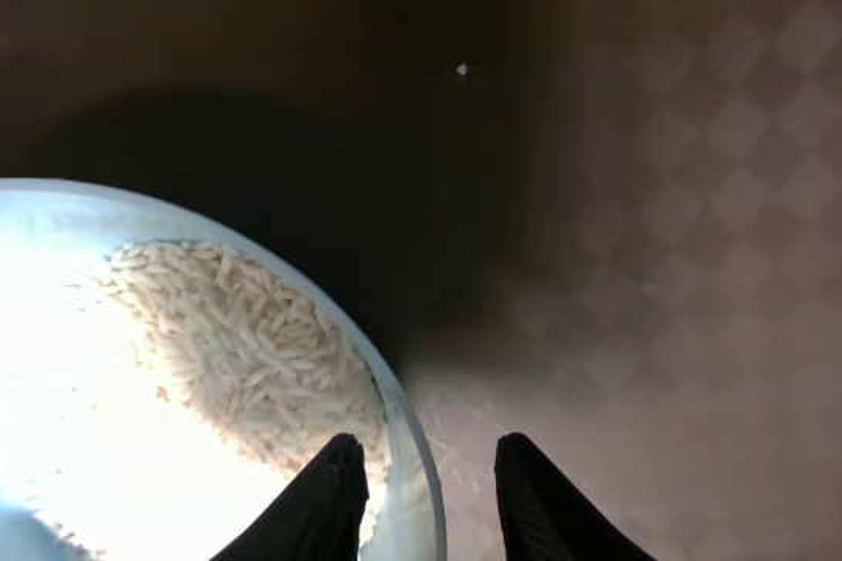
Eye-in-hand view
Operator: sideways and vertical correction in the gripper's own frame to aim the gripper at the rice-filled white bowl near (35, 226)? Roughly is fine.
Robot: Left: 7 centimeters; up: 4 centimeters
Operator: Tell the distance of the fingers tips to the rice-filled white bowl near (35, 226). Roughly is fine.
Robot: Around 9 centimeters
